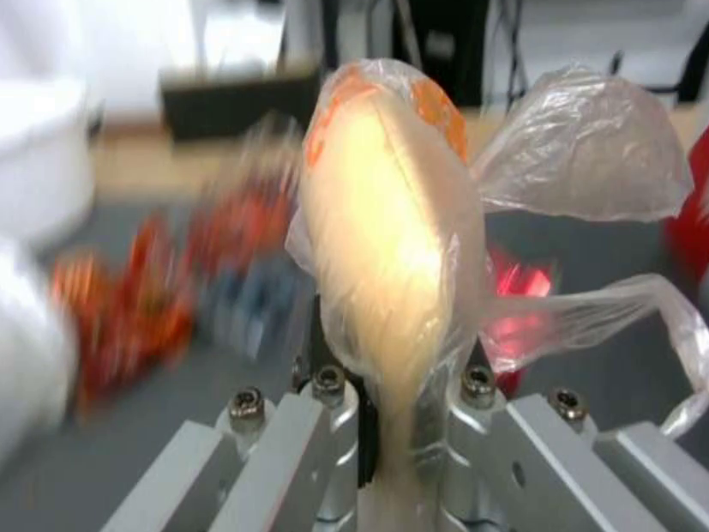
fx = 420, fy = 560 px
Could you figure out which of pixel (629, 338) and pixel (448, 26) is farther away?
(a) pixel (629, 338)
(b) pixel (448, 26)
Answer:
(b) pixel (448, 26)
Could you figure out which of pixel (270, 346) and pixel (691, 442) is farther away?
(a) pixel (270, 346)
(b) pixel (691, 442)
Answer:
(a) pixel (270, 346)
Could you figure out which of pixel (257, 364) and pixel (201, 144) is farther away?
(a) pixel (201, 144)
(b) pixel (257, 364)
Answer:
(a) pixel (201, 144)
Report the depth value at pixel (641, 376).
(a) 20 in
(b) 44 in
(c) 9 in
Answer:
(c) 9 in
What's the straight distance from pixel (641, 376) over to pixel (257, 364)?
(a) 9 in
(b) 38 in
(c) 4 in
(d) 18 in
Answer:
(a) 9 in
Could you work out the distance between pixel (448, 26) and pixel (270, 346)?
(a) 92 in
(b) 148 in
Answer:
(a) 92 in
